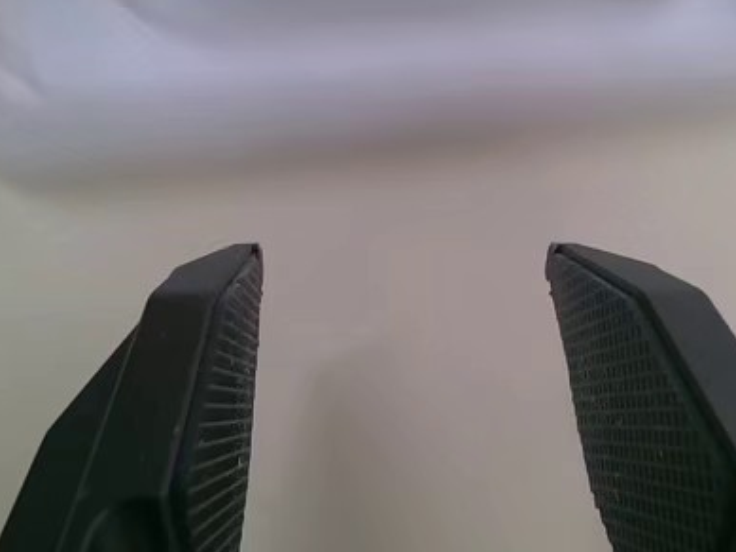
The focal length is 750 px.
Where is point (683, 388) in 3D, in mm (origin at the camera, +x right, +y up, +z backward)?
(27, -10, -66)

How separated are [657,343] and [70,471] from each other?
0.173 feet

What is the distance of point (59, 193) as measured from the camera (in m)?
0.135

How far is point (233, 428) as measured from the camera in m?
0.074

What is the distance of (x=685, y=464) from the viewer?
65 mm

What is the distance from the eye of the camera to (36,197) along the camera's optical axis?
13.4 centimetres

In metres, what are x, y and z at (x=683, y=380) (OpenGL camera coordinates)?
(0.027, -0.009, -0.067)

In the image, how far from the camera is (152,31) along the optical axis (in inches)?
6.04

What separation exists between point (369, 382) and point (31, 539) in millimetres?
50

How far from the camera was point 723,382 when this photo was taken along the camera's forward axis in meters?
0.065

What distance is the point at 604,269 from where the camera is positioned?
83 millimetres

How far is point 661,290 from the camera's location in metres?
0.076

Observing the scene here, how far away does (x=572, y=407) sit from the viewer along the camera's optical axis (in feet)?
0.314

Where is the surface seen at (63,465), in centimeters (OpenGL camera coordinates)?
(-2.5, -1.6, -6.2)
